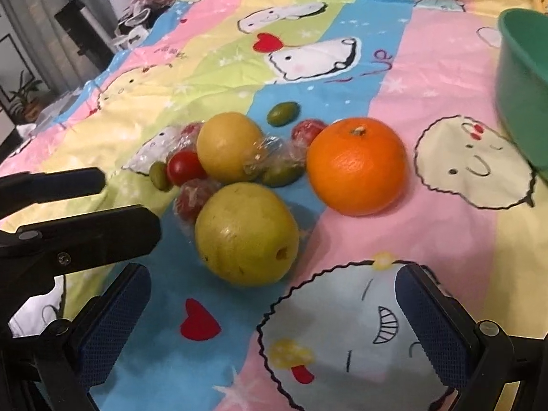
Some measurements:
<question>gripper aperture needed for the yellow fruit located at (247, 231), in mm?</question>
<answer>Approximately 55 mm</answer>
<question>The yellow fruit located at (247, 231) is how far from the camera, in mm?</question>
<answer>Approximately 140 mm</answer>
